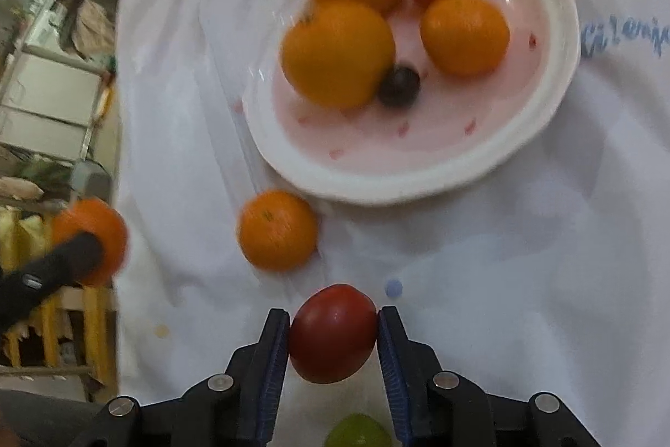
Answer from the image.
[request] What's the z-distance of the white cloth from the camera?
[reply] 0.106 m
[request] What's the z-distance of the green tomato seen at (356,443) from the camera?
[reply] 0.134 m
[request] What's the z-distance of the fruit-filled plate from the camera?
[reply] 0.139 m
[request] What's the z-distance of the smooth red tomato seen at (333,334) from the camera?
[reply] 0.112 m
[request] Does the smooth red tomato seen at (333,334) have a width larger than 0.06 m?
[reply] no
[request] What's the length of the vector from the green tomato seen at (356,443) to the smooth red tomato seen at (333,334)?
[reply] 0.066 m
